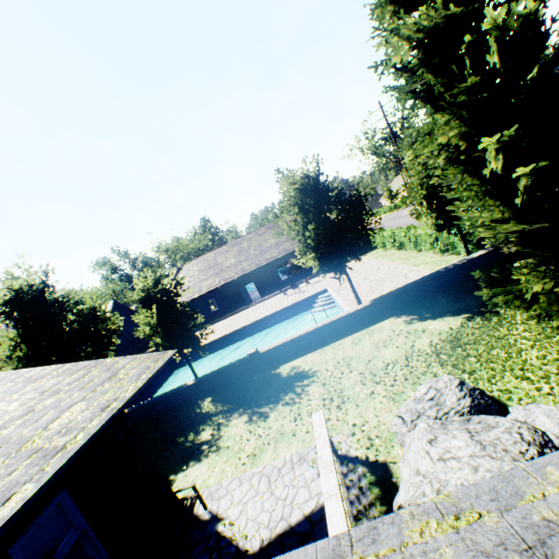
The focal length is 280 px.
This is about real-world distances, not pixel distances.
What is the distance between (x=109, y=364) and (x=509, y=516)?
787cm

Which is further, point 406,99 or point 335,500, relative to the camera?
point 406,99

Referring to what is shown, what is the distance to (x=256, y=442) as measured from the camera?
26.4 feet

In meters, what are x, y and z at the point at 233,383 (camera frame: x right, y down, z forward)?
(-2.10, 4.75, 12.83)

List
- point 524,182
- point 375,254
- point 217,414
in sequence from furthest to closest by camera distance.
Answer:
point 375,254 > point 217,414 > point 524,182

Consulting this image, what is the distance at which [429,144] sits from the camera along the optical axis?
700 centimetres

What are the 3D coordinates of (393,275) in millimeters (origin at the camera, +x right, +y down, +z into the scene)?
(7149, -247, 17531)

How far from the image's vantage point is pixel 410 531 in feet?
5.39

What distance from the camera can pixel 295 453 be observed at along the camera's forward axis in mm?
6949

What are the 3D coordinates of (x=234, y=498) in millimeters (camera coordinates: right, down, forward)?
(-1045, 5082, 6492)

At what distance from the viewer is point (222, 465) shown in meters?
7.80

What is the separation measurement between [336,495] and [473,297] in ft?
30.1

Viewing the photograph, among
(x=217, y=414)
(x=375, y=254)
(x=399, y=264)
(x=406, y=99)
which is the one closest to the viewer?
(x=406, y=99)

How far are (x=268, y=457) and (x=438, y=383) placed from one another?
4595 millimetres

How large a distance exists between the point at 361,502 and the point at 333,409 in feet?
9.41

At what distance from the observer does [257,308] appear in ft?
91.6

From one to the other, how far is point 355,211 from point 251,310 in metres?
18.6

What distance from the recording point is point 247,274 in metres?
32.2

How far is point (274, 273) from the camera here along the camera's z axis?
107ft

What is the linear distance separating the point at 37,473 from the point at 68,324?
466 inches

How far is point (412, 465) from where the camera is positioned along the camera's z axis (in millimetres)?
3984

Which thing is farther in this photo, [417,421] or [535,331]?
[535,331]

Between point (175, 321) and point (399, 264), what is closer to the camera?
point (175, 321)
